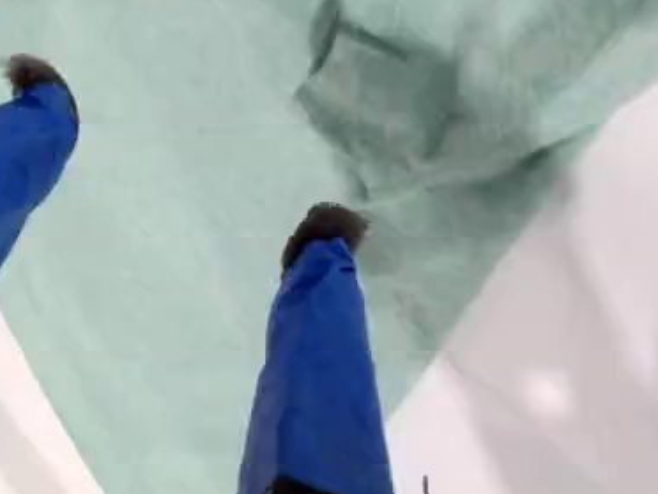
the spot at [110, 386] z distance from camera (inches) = 15.1
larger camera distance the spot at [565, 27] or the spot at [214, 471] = spot at [214, 471]
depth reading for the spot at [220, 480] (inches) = 14.0
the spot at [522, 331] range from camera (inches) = 10.8
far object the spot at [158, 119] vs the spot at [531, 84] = spot at [158, 119]
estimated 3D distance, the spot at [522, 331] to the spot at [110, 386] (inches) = 7.7
